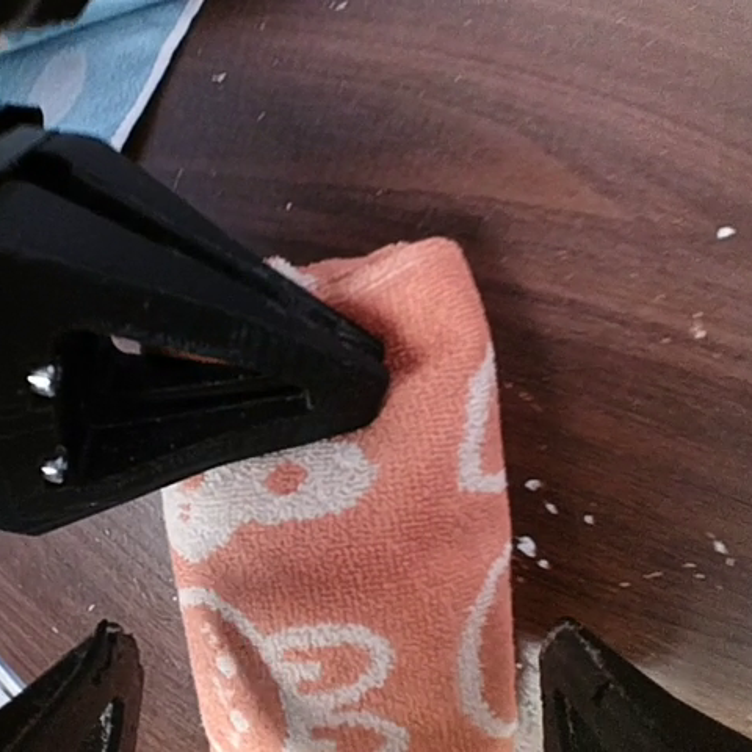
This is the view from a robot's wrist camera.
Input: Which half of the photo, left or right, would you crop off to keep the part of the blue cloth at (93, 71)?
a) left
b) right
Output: b
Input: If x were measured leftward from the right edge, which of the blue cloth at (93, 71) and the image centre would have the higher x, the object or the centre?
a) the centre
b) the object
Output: b
